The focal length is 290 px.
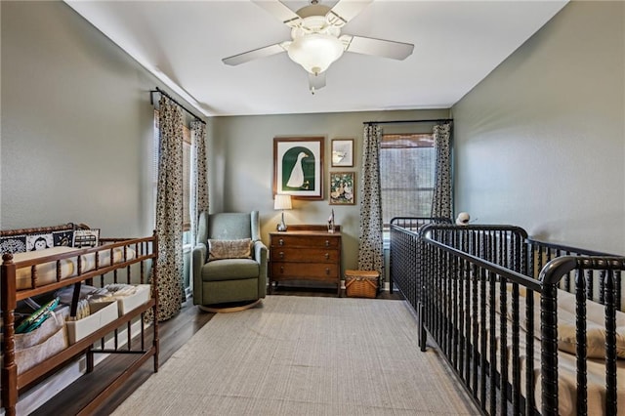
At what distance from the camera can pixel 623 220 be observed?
1650mm

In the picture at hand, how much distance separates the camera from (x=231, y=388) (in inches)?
72.9

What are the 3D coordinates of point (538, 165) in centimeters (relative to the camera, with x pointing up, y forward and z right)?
(33, 231, 178)

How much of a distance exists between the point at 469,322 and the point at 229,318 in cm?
224

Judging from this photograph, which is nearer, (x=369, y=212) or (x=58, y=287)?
(x=58, y=287)

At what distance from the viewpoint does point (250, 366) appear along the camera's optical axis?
2088 mm

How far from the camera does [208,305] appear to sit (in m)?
3.12

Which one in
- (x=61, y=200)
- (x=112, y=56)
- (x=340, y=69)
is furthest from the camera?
(x=340, y=69)

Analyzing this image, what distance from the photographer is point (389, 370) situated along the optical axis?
80.3 inches

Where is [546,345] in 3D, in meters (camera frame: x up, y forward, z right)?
(-0.43, 0.92, 0.73)

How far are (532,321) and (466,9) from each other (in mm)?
1962

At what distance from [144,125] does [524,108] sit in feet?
11.2

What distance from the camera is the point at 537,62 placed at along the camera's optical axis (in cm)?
229

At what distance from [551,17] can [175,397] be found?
3.55 meters

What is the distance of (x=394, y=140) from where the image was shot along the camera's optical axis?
13.5ft

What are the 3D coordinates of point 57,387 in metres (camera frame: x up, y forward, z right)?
(-1.10, 1.80, -1.57)

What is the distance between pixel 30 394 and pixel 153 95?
252cm

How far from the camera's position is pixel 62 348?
4.43 feet

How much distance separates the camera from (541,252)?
7.05 feet

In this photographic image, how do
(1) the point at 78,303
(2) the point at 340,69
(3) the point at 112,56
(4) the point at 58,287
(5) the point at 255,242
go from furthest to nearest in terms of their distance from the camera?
(5) the point at 255,242
(2) the point at 340,69
(3) the point at 112,56
(1) the point at 78,303
(4) the point at 58,287

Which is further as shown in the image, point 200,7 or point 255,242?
point 255,242

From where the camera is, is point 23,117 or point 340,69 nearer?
point 23,117

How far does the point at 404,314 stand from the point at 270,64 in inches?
111
